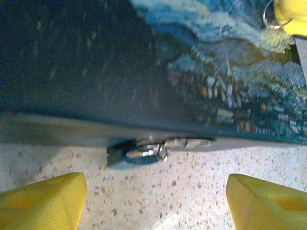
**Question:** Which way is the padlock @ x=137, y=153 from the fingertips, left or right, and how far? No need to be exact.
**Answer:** 1 centimeter left

